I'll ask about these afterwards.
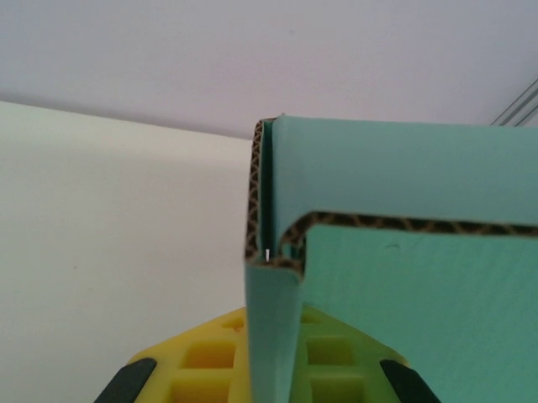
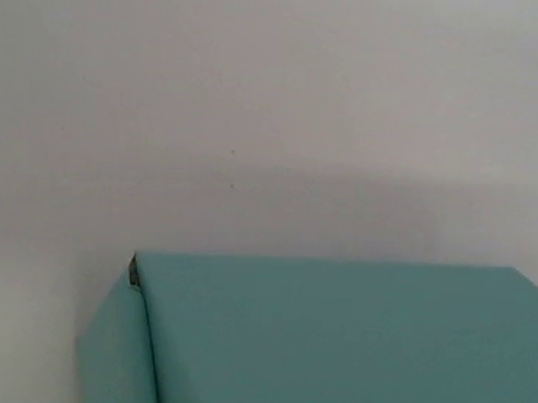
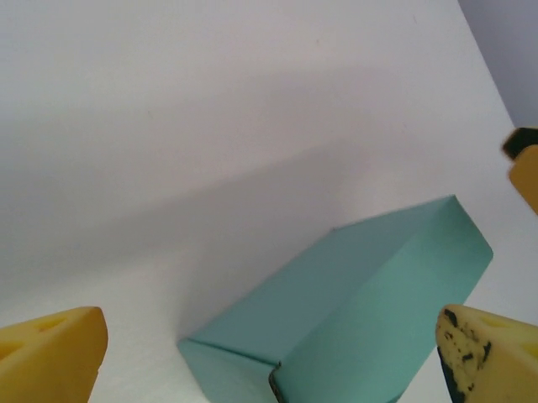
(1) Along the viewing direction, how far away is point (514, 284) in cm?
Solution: about 38.3 centimeters
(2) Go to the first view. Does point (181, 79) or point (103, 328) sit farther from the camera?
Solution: point (181, 79)
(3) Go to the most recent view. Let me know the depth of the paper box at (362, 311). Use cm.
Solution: about 13.0 centimeters
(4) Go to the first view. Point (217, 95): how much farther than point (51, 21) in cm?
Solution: about 10.8 centimeters
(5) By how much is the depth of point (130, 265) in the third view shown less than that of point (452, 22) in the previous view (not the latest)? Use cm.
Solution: 6.3 centimeters
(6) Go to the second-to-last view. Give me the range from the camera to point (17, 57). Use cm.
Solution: about 15.1 centimeters
